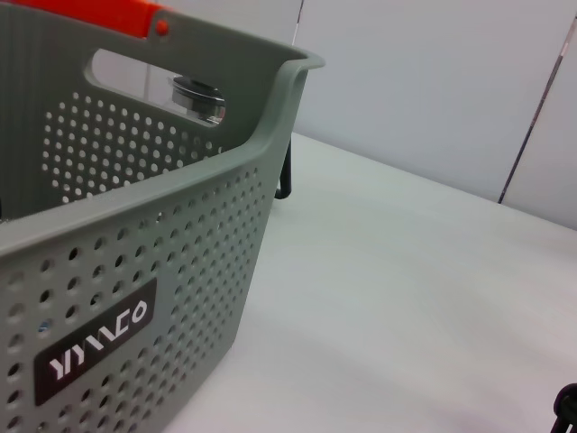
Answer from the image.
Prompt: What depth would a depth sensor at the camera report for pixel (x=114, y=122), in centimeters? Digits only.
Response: 39.3

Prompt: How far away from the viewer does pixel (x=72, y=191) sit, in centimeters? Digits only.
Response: 41.9

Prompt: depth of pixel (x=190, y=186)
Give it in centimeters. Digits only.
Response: 19.4

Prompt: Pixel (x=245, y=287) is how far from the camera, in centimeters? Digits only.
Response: 33.0

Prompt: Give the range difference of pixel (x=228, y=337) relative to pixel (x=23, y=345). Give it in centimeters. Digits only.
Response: 17.9

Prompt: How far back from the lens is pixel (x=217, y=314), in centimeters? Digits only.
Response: 29.4

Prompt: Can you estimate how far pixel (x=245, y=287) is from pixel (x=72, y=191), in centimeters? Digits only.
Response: 17.5

